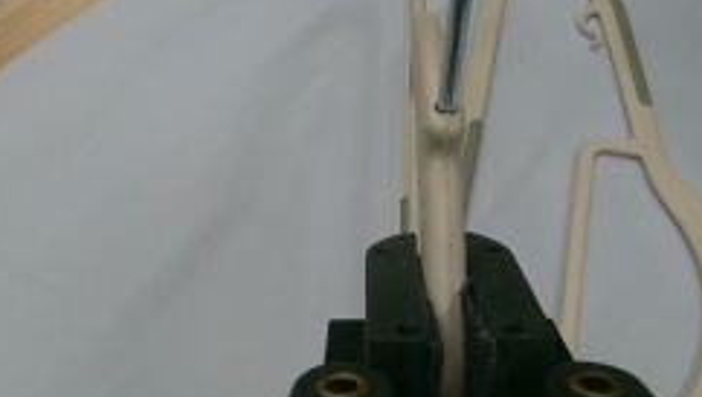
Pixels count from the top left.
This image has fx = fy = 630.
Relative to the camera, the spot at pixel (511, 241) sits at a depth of 25.0 cm.
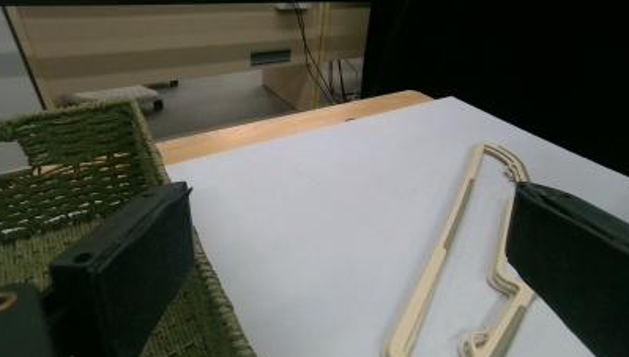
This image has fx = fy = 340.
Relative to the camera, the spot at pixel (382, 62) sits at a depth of 152.8 cm.
